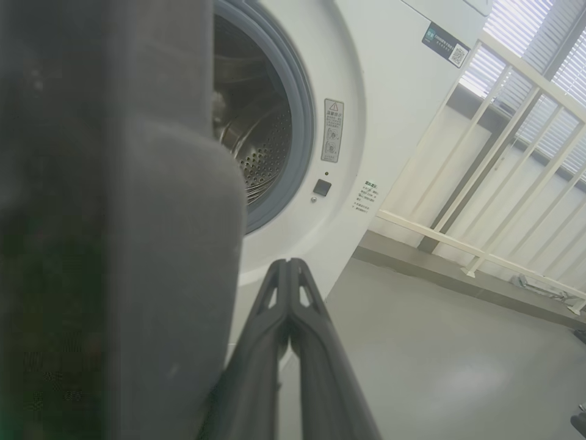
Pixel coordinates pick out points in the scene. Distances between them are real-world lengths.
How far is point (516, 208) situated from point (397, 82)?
1.533 metres

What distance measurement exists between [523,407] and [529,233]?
0.967 metres

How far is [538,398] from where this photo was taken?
1064mm

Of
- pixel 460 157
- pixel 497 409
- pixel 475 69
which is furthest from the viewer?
pixel 460 157

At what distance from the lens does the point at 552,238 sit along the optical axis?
5.213ft

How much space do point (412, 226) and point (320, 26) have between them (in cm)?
137.2

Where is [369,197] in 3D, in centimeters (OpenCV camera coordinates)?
(12.0, -3.4, 46.9)

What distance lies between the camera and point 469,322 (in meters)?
1.387

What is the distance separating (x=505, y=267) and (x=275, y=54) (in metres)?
1.935

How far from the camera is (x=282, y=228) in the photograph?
0.492 metres

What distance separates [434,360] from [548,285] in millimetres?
1298

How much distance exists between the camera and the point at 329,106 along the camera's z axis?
16.54 inches

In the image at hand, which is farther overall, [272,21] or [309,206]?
[309,206]

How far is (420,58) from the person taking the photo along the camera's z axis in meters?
0.397

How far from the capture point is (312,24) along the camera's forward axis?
14.62 inches

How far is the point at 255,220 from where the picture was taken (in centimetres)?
47.9

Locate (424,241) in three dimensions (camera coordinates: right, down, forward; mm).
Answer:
(796, 133, 1799)

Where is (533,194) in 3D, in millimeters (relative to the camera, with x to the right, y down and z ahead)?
(1206, -131, 1476)

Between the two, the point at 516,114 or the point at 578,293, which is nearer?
the point at 516,114

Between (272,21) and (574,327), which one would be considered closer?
(272,21)

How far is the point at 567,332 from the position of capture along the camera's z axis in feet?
6.061

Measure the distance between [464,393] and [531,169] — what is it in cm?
116.7

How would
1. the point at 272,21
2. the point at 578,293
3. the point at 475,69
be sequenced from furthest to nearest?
the point at 578,293 → the point at 475,69 → the point at 272,21
